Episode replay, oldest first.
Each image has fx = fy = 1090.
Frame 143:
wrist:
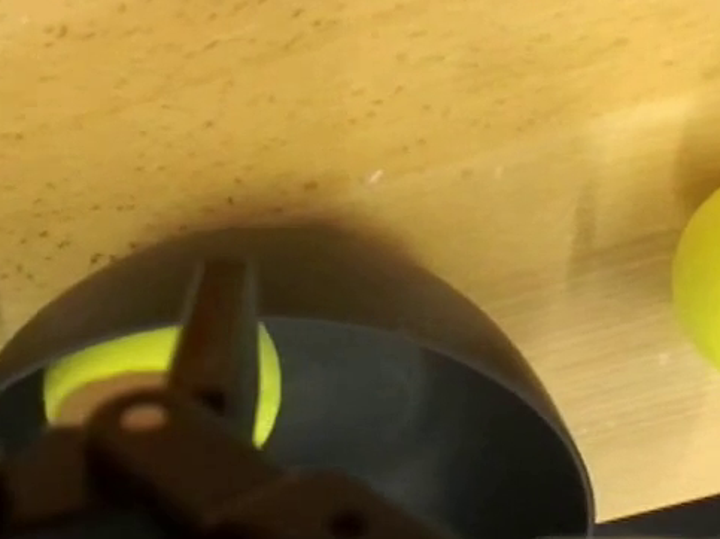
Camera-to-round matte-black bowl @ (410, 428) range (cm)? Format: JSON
{"answer_cm": 34.1}
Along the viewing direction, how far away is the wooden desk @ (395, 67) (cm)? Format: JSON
{"answer_cm": 27.0}
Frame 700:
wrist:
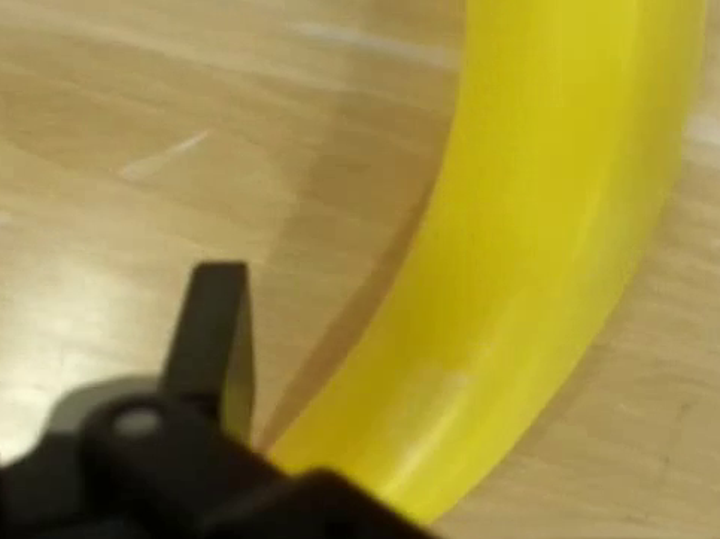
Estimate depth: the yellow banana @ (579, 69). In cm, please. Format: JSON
{"answer_cm": 15.4}
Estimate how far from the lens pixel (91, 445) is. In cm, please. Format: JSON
{"answer_cm": 10.8}
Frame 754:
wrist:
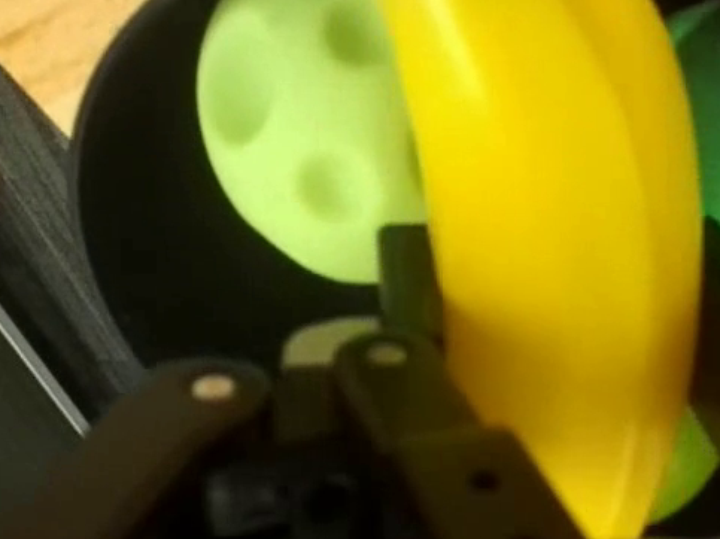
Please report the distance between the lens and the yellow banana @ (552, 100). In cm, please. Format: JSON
{"answer_cm": 12.8}
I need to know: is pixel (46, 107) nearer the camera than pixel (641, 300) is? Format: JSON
{"answer": false}
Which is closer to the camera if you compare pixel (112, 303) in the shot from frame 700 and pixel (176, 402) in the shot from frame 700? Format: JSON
{"answer": "pixel (176, 402) in the shot from frame 700"}
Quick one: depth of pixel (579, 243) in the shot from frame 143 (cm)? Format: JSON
{"answer_cm": 30.2}
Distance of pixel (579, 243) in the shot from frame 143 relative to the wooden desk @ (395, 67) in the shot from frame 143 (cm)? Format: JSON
{"answer_cm": 7.5}
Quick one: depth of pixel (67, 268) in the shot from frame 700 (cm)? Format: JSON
{"answer_cm": 21.2}
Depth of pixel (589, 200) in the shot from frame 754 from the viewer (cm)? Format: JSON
{"answer_cm": 13.1}
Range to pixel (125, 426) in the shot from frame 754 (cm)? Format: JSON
{"answer_cm": 11.0}
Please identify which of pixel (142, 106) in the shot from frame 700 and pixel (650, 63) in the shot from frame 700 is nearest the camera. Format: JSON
{"answer": "pixel (650, 63) in the shot from frame 700"}
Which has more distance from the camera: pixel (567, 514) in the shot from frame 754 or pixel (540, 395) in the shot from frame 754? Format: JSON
{"answer": "pixel (540, 395) in the shot from frame 754"}
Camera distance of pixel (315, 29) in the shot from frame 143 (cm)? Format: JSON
{"answer_cm": 26.3}
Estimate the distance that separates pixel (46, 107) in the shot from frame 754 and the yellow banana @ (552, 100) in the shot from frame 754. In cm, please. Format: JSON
{"answer_cm": 20.2}
